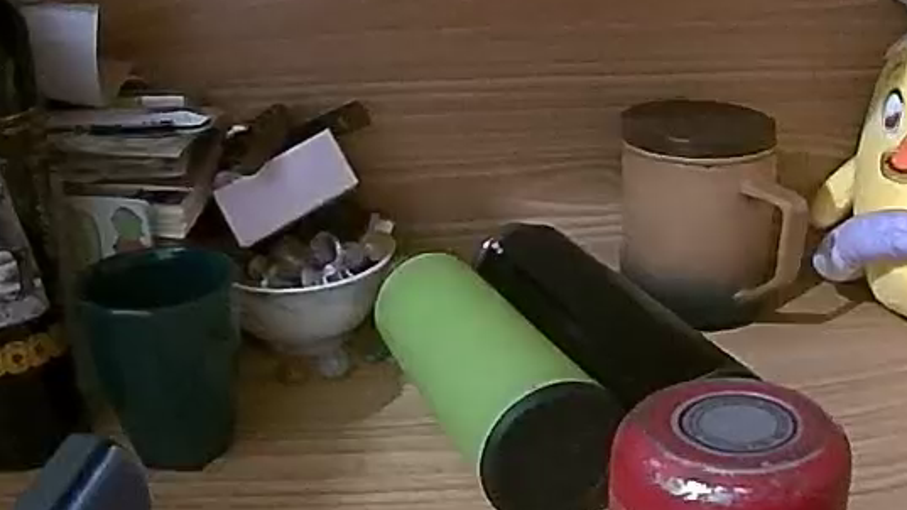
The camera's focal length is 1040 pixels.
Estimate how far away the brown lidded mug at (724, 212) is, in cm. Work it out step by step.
Real size ~ 10.0 cm
Edges: (622, 212), (799, 212)
Size in pixels = 799 - 622 = 177 px
Distance from the camera = focal length * real size / size in pixels = 1040 * 10.0 / 177 = 58.8 cm
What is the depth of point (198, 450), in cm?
43.5
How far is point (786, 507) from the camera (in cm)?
22.7
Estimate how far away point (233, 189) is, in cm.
52.6
